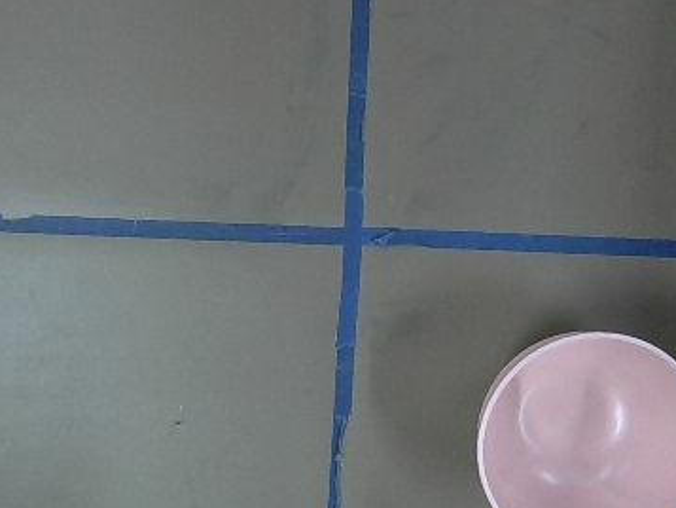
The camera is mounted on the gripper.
In camera coordinates, the spot at (487, 383) has a depth of 498 mm.
The estimated depth of the spot at (419, 404) from the camera is 498 mm.
The distance from the camera to the spot at (455, 12) is 468 mm.
The spot at (99, 72) lies at roughly 465 mm from the camera.
The spot at (527, 169) and the spot at (455, 12) sit about 93 mm from each other.
From the look of it, the spot at (527, 169) is 481 mm from the camera.
The depth of the spot at (237, 220) is 478 mm.
The camera is separated from the spot at (546, 80) by 475 mm.
